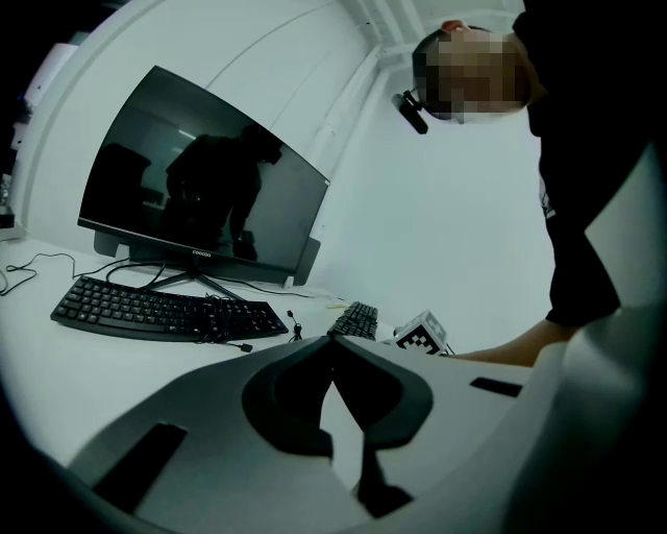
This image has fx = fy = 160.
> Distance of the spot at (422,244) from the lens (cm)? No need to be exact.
Its depth is about 75 cm.
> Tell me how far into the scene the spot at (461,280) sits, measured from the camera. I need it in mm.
The camera is 627 mm from the spot at (461,280).
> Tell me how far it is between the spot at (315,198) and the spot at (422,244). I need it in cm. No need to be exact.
Close to 59 cm.
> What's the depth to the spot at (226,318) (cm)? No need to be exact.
It's about 26 cm away.
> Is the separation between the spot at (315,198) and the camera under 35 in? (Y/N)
Y
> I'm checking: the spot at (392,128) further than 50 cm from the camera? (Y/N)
Y
